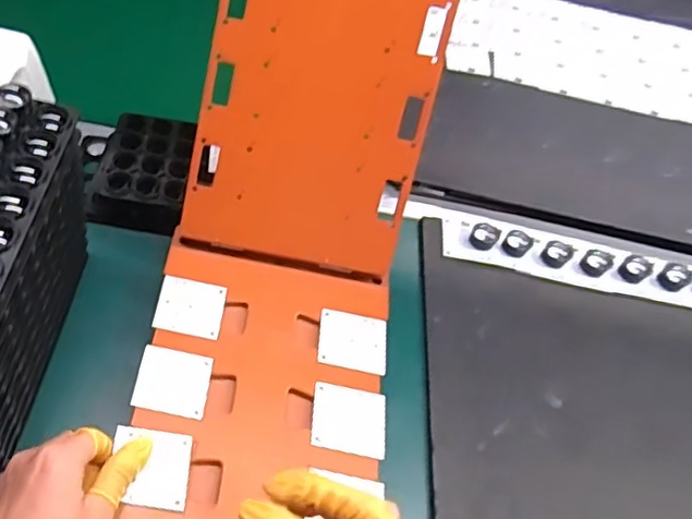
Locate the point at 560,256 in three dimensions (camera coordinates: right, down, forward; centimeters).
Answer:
(17.4, -0.3, 60.5)

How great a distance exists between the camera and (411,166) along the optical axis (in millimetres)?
484

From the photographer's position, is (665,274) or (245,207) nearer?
(245,207)

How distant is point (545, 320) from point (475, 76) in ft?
0.958

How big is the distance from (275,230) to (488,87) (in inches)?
14.00

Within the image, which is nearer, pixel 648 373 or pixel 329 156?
pixel 329 156

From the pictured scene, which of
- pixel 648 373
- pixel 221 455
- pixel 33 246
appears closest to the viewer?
pixel 33 246

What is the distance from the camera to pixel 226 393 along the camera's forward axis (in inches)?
16.78

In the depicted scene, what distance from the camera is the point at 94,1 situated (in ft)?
2.895

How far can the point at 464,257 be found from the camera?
0.591 m

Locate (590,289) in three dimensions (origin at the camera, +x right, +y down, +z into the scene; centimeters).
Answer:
(19.9, 2.5, 61.3)

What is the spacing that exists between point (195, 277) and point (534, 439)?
0.267m

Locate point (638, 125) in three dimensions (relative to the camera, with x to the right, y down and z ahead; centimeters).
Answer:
(28.1, -13.5, 73.0)

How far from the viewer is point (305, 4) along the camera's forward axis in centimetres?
44.7

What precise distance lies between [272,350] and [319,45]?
0.217 m

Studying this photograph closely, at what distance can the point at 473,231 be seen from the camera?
0.599 meters

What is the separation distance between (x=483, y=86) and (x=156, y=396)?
501mm

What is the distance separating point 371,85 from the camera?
46.6 cm

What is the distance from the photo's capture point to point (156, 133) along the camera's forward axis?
537 mm

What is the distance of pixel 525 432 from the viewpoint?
504 millimetres

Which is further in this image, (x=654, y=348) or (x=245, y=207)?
(x=654, y=348)

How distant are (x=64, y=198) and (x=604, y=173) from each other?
532 mm

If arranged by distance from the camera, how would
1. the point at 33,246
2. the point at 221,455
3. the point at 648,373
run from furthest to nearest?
the point at 648,373, the point at 221,455, the point at 33,246
